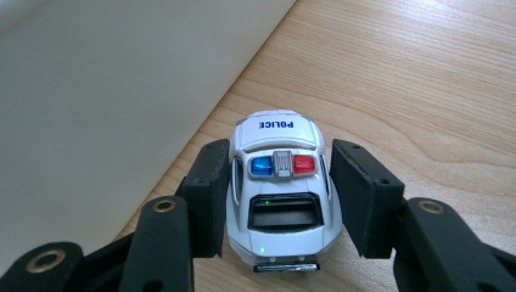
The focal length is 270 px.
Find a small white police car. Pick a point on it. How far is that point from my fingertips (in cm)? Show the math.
Where the fingertips would meet: at (278, 166), depth ≈ 11.2 cm
Small white police car: at (284, 218), depth ≈ 7.7 cm
Ahead = object depth - fingertip depth = 7.7 - 11.2 = -3.5 cm
Right of the fingertips ≈ -0.1 cm
Down from the fingertips ≈ 1.3 cm
Distance = √(ahead² + right² + down²) = √((-3.5)² + (-0.1)² + 1.3²) = 3.7 cm
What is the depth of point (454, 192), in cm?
11.2
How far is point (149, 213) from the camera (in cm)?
6.4
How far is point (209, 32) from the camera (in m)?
0.105
